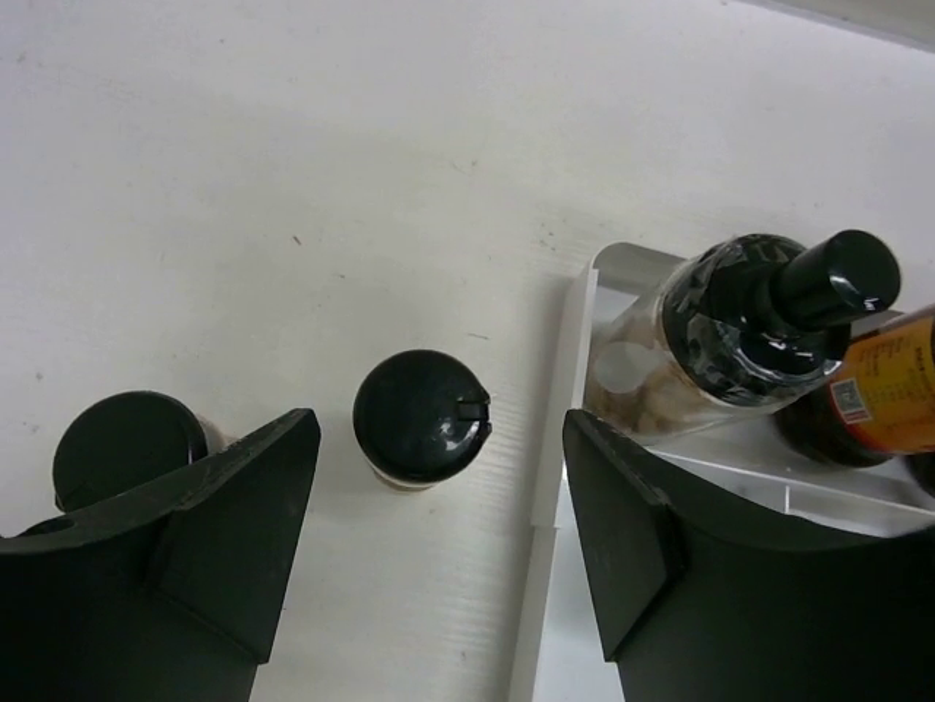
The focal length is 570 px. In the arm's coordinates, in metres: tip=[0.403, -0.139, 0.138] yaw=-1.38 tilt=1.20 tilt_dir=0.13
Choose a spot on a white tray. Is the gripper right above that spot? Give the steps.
White tray: at (560, 664)
Where the gripper would land: (430, 436)
Error right in the image ≈ 0.070 m
Error up in the image ≈ -0.083 m
Image right, in the arm's axes = (cos(yaw), sin(yaw)) = (cos(-1.38), sin(-1.38)) = (0.190, -0.982)
Image up, in the arm's axes = (-sin(yaw), cos(yaw)) = (0.982, 0.190)
Move = error right × image right + error up × image up = 0.070 × (0.190, -0.982) + (-0.083) × (0.982, 0.190) = (-0.068, -0.085) m
Goal = tip + move = (0.403, -0.139) + (-0.068, -0.085) = (0.335, -0.224) m
Distance to move = √((-0.068)² + (-0.085)²) = 0.109 m
Lined up (within 0.02 m)? 0.109 ≥ 0.02, so no
